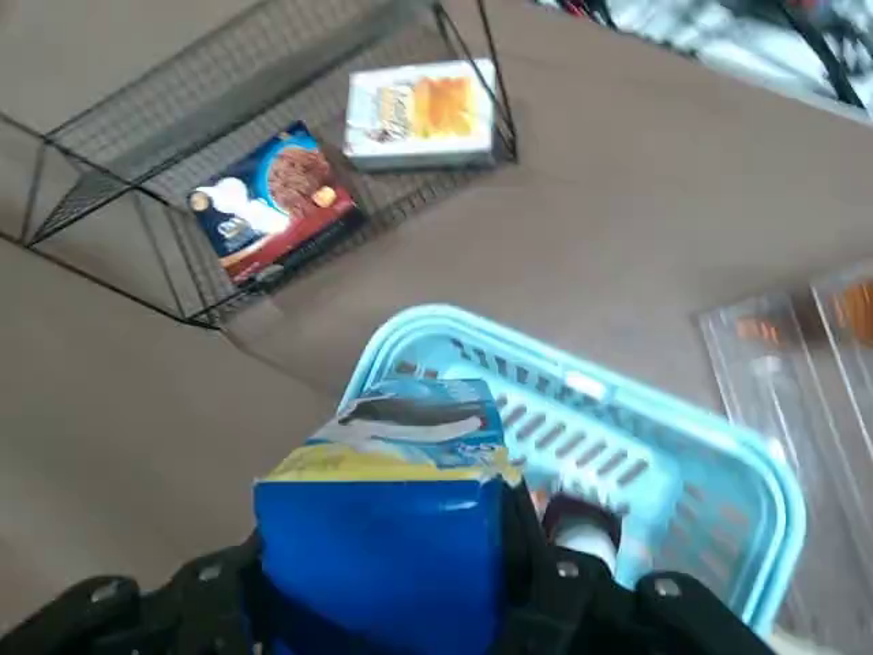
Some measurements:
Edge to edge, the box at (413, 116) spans 10.4 cm.
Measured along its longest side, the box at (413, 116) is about 16.0 cm.
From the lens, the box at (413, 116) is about 55.7 cm away.
